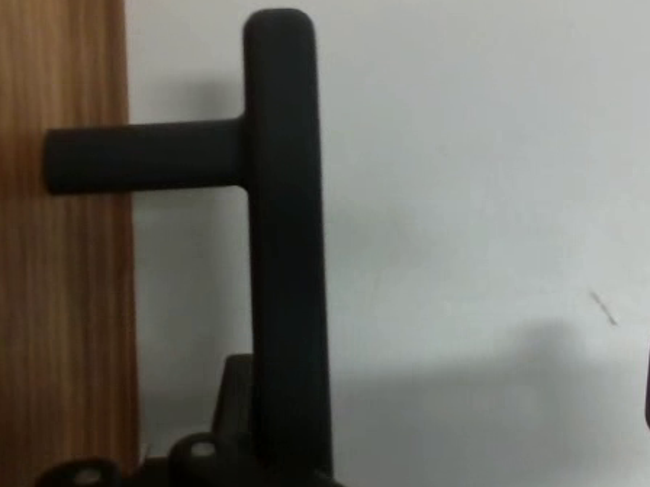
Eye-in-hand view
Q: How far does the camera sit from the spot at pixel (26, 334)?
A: 16.3 cm
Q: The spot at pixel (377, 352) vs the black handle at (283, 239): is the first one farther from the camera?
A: Yes
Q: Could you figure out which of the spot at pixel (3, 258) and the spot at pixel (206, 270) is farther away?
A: The spot at pixel (206, 270)
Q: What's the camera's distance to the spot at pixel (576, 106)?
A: 22.6 cm
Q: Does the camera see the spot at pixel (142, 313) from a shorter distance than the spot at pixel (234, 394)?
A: No
